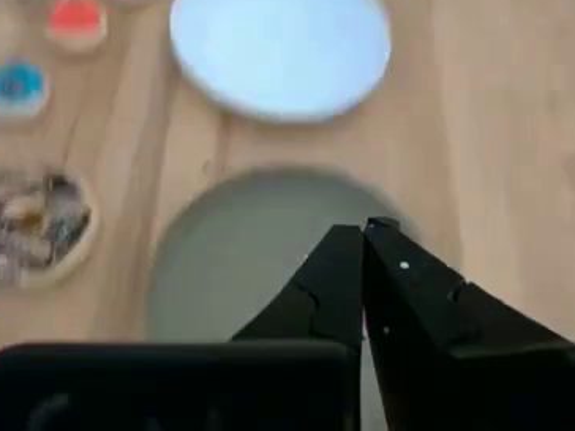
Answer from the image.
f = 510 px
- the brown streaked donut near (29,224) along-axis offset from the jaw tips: 0.18m
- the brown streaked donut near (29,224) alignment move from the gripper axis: 0.19m to the left / 0.10m down
